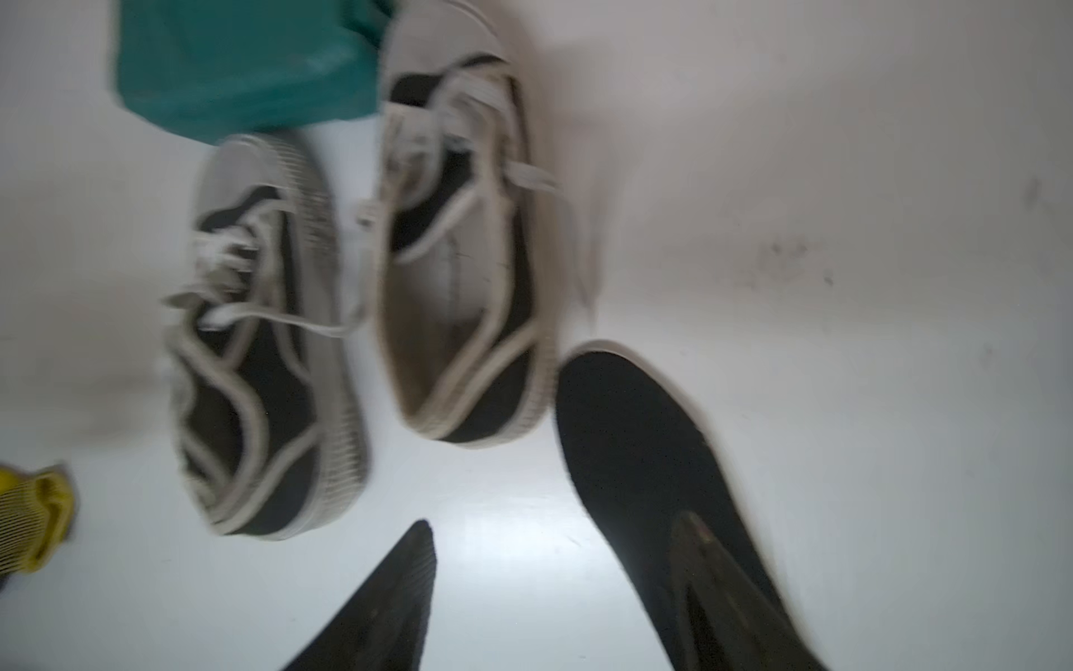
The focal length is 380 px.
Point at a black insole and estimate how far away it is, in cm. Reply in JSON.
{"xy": [639, 441], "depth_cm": 21.9}
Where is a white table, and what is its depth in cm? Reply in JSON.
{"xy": [871, 406], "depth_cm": 20.0}
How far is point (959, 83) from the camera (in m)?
0.199
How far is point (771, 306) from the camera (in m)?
0.213
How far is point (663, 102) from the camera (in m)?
0.230
